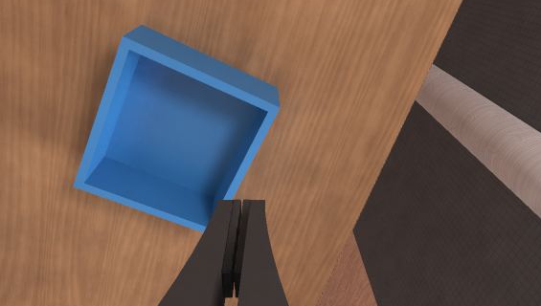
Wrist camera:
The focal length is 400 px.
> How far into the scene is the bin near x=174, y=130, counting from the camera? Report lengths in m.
0.405 m
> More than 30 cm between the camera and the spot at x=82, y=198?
Yes
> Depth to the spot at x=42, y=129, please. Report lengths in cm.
40.5 cm
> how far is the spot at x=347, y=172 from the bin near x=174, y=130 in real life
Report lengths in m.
0.189 m
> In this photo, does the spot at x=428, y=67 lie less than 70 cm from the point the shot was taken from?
Yes
